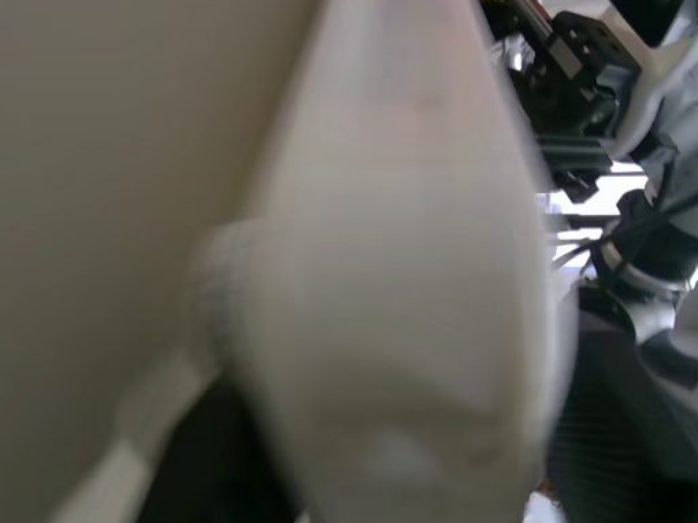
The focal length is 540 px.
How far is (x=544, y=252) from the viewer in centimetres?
6.1

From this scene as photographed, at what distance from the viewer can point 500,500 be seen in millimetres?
62

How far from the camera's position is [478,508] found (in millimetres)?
64

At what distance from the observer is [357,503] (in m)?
0.065

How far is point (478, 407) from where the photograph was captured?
0.057 metres

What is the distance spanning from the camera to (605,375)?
6.5 cm

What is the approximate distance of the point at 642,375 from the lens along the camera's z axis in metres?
0.065

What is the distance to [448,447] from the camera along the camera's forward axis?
5.9 centimetres
